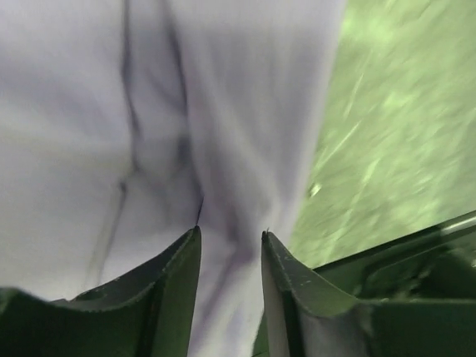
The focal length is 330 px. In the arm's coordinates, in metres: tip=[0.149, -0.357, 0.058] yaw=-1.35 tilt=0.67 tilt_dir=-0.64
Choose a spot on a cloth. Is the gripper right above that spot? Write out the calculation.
Cloth: pixel (141, 119)
Spot straight below the gripper: (193, 199)
Offset right in the image ≈ -0.023 m
Offset up in the image ≈ 0.047 m
Image right, in the arm's axes = (cos(yaw), sin(yaw)) = (cos(-1.35), sin(-1.35)) = (0.219, -0.976)
Image up, in the arm's axes = (-sin(yaw), cos(yaw)) = (0.976, 0.219)
Move = offset right · image right + offset up · image up = -0.023 · (0.219, -0.976) + 0.047 · (0.976, 0.219) = (0.041, 0.033) m
Target = tip + move = (0.149, -0.357) + (0.041, 0.033) = (0.190, -0.324) m
Length of the move = √(0.041² + 0.033²) = 0.053 m
Lined up (within 0.02 m)? 0.053 ≥ 0.02, so no
